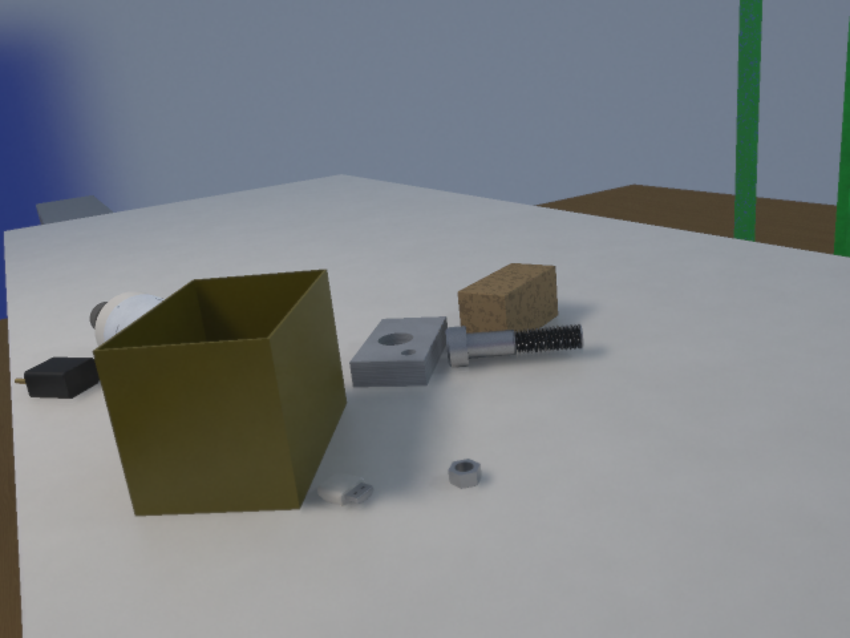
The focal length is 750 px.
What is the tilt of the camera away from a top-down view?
Roughly 72 degrees

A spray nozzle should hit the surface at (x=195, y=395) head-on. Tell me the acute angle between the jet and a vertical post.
Roughly 90 degrees

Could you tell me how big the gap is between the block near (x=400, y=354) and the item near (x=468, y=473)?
Roughly 5.1 in

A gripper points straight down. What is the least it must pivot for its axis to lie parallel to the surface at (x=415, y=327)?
Roughly 89 degrees

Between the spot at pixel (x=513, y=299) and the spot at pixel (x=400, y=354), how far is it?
Roughly 4.1 in

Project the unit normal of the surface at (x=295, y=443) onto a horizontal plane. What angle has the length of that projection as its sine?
Roughly 90 degrees

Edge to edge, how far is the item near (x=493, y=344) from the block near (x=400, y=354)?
Roughly 0.3 in

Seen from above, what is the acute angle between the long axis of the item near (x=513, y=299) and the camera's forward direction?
Roughly 37 degrees

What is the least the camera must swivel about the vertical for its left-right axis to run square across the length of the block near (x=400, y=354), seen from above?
Roughly 13 degrees

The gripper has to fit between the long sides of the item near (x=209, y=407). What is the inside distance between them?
Roughly 3.6 in

